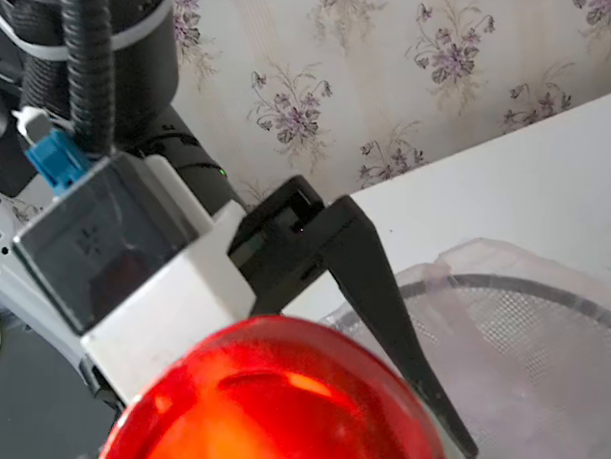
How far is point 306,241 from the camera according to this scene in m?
0.194

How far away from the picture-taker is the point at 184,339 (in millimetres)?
119

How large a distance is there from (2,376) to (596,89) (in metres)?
0.954

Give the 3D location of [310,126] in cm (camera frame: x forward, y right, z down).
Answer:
(80.6, 0.5, -14.1)

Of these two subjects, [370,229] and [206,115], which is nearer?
[370,229]

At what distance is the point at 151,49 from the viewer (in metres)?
0.187

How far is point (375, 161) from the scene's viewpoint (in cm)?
86.6

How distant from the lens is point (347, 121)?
2.664 ft

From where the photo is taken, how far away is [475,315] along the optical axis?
36.6 centimetres

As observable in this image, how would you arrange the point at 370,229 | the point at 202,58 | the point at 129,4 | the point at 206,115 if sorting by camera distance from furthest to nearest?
the point at 206,115
the point at 202,58
the point at 370,229
the point at 129,4

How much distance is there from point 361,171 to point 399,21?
0.744ft

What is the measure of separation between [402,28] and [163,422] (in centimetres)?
71.8

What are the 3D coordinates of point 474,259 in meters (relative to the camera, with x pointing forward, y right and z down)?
(0.359, 0.102, 0.015)

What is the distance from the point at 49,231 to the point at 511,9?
2.484ft

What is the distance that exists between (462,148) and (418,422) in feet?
2.737

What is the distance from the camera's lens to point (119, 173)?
118 mm

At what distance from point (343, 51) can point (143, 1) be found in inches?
23.53

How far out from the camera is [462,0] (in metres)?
0.723

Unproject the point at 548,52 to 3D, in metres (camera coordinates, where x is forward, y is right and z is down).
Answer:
(0.799, 0.337, -0.234)

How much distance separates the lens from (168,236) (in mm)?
118

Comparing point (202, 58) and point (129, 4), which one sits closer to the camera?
point (129, 4)

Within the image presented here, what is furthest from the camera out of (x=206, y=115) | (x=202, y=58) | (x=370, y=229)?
(x=206, y=115)
